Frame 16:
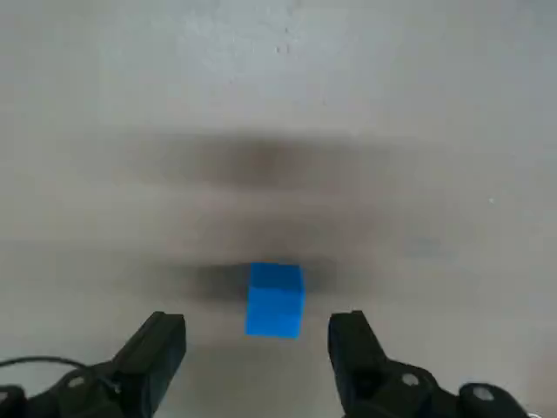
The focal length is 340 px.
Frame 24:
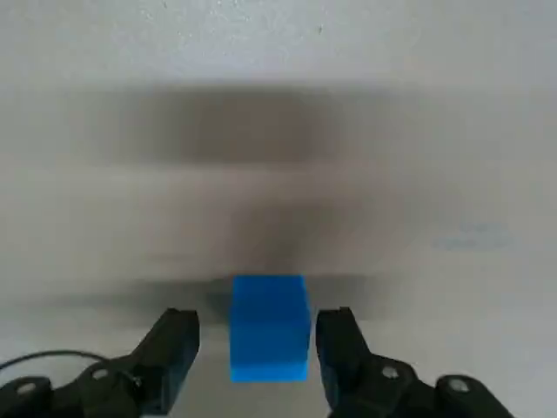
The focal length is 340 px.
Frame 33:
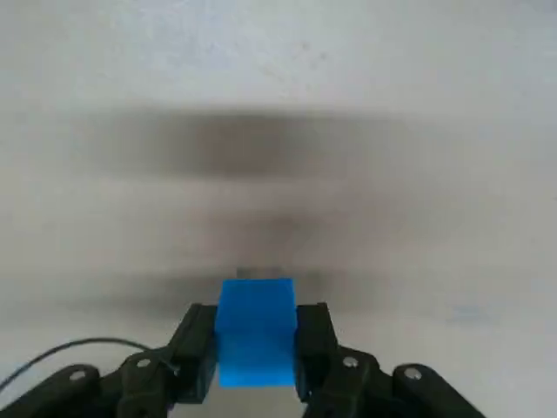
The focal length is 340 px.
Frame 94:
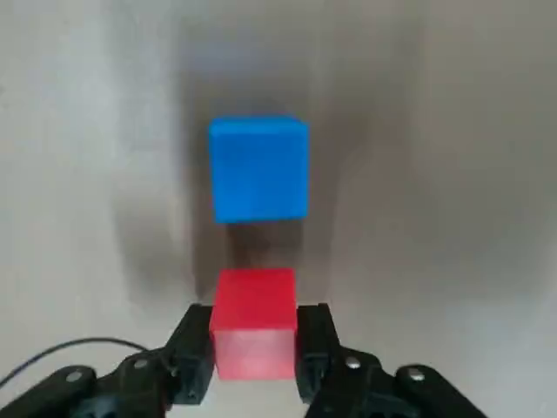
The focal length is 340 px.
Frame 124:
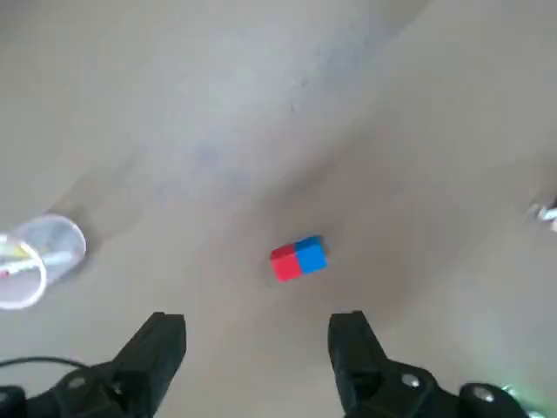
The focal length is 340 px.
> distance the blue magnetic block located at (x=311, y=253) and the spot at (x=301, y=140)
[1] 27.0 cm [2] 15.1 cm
[2] 15.1 cm
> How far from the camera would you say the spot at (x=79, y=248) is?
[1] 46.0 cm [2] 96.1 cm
[1] 46.0 cm
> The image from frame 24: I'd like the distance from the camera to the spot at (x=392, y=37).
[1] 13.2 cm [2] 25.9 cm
[1] 13.2 cm
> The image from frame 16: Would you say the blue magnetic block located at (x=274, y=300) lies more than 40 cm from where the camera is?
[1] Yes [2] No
[2] No
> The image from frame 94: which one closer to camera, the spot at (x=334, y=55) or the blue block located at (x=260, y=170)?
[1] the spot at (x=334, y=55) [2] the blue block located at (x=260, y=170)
[2] the blue block located at (x=260, y=170)
